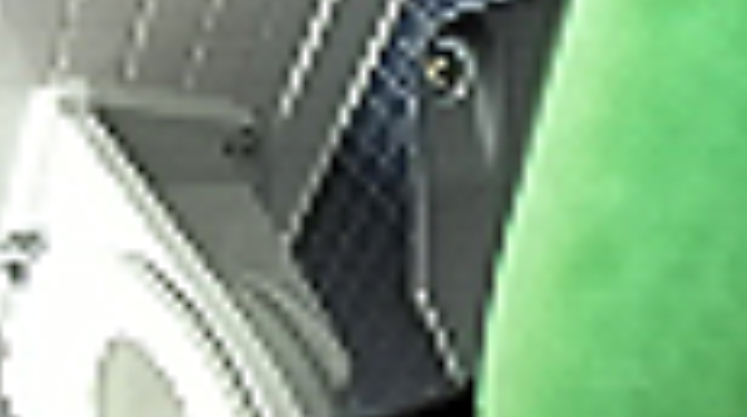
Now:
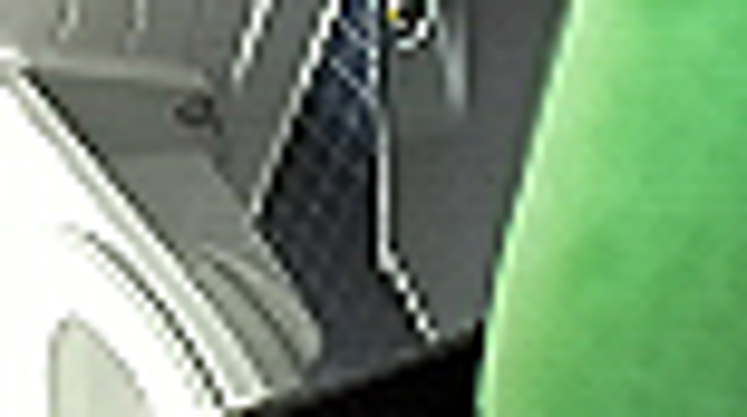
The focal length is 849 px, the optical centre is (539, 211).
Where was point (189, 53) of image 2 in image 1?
[239, 91]
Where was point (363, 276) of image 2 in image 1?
[392, 306]
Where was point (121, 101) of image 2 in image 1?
[177, 138]
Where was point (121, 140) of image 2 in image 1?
[173, 171]
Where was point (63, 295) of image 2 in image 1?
[113, 316]
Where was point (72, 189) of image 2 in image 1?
[130, 218]
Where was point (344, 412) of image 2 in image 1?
out of view
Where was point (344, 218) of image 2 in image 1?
[374, 249]
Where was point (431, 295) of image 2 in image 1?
[459, 332]
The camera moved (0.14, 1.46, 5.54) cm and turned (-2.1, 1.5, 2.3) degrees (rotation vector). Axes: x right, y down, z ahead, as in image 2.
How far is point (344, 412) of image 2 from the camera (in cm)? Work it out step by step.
In image 1: out of view, so can't triangulate
Depth by eye ≈ 32.6 cm
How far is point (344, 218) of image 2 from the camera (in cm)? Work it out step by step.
In image 1: (374, 249)
Lens distortion: small
Without the rotation = (374, 249) rotated by (2.1, -1.5, -2.3) degrees = (352, 225)
Shift in x = 352 − 344 = 8 px, too small to triangulate
Depth by eye ≈ 119.0 cm
